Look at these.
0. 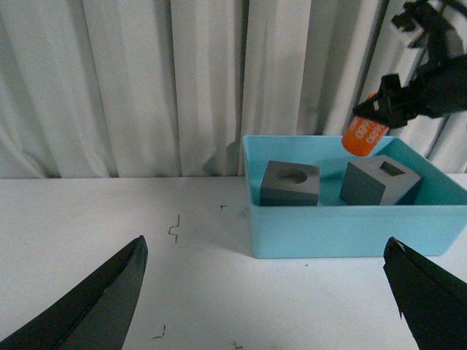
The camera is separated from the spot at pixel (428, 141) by 61.9 centimetres.
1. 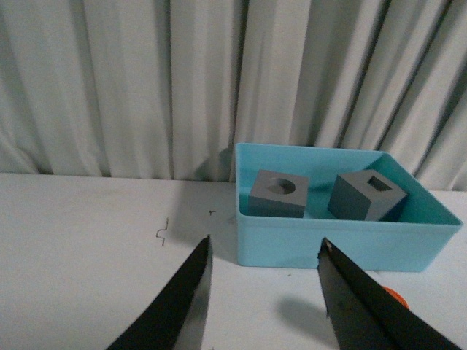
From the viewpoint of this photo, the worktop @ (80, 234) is 48.1 centimetres away.
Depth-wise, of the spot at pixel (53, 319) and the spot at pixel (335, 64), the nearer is the spot at pixel (53, 319).
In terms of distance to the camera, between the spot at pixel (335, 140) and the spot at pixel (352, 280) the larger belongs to the spot at pixel (335, 140).
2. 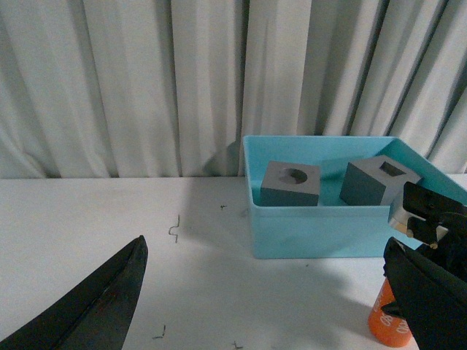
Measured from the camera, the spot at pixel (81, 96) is 52.7 centimetres away.
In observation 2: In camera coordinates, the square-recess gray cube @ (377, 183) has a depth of 47.5 centimetres.
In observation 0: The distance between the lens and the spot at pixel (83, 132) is 56.0 centimetres.
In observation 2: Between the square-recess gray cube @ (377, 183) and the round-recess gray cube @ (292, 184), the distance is 15.2 centimetres.
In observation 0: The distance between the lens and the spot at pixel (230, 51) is 49.2 centimetres.
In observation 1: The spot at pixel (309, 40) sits 49.5 centimetres from the camera.
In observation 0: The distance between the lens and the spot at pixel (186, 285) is 39.6 centimetres.
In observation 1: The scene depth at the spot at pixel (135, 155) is 60.2 centimetres.
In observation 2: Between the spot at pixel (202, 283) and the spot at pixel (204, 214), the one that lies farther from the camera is the spot at pixel (204, 214).
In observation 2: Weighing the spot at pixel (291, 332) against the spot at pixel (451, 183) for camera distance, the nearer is the spot at pixel (291, 332).
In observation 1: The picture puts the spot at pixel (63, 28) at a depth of 46.9 centimetres.
